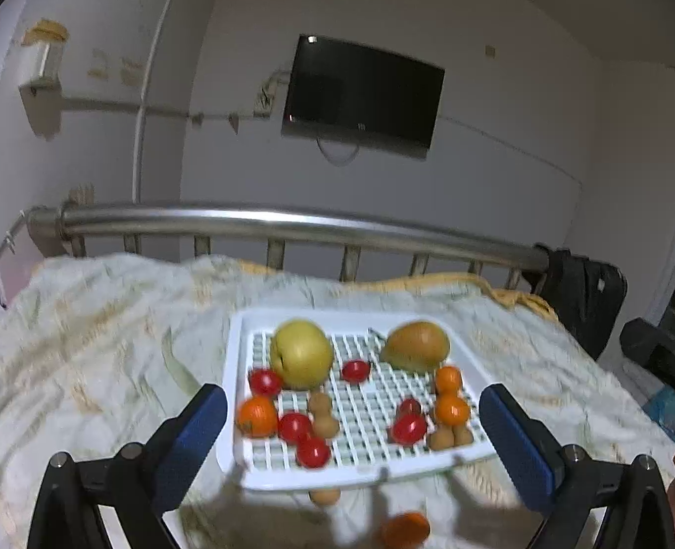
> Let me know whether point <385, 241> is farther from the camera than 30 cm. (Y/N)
Y
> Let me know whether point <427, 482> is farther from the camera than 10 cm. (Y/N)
Y
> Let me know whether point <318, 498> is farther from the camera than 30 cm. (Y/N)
N
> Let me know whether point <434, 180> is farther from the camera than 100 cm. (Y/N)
Y
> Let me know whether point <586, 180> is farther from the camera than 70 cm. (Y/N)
Y
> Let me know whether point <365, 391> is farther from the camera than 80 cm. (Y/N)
N
